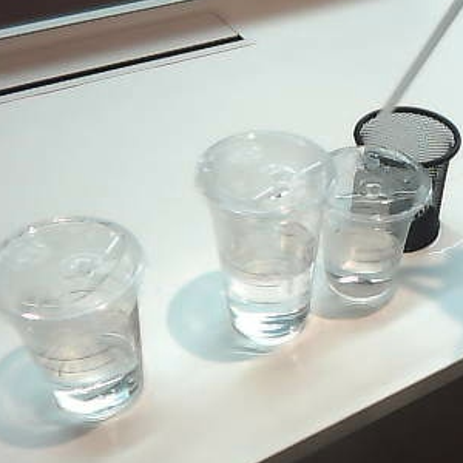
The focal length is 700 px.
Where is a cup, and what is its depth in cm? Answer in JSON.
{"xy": [64, 277], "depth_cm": 43.5}
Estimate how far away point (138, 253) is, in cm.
45.1
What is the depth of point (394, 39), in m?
0.948
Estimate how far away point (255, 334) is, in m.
0.552
